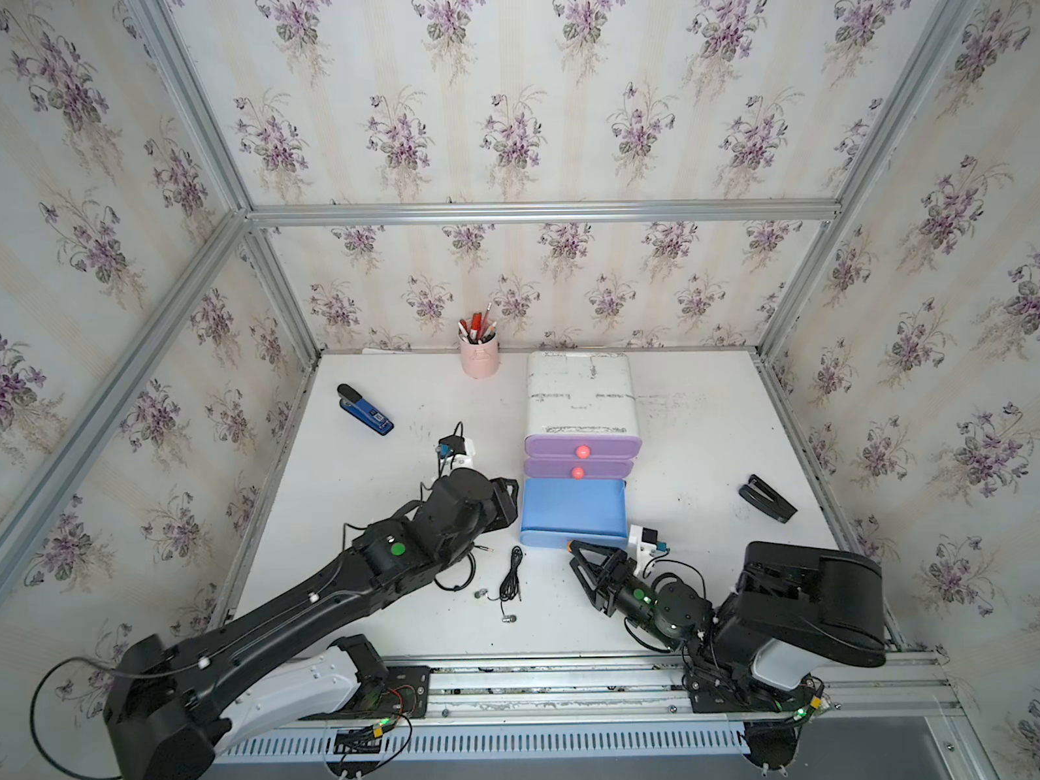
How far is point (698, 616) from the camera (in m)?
0.621
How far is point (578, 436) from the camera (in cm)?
79.9
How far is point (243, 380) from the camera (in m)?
0.956
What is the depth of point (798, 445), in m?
1.087
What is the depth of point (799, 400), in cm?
115.5
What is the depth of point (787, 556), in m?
0.508
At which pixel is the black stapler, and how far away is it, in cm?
(757, 491), 95.3 cm
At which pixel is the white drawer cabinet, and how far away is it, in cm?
(568, 391), 85.0 cm
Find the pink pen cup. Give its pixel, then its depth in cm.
(481, 361), 113.6 cm
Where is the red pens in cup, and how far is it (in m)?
(475, 332), 1.136 m
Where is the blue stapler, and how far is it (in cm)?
(351, 401), 107.2 cm
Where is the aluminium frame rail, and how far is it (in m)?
(475, 213), 0.969 m
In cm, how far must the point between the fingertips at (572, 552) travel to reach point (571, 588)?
9.9
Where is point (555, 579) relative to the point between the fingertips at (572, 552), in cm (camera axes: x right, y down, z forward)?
-2.3, 7.1, 7.2
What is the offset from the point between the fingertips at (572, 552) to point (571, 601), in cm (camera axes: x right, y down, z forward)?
0.2, 10.1, 4.5
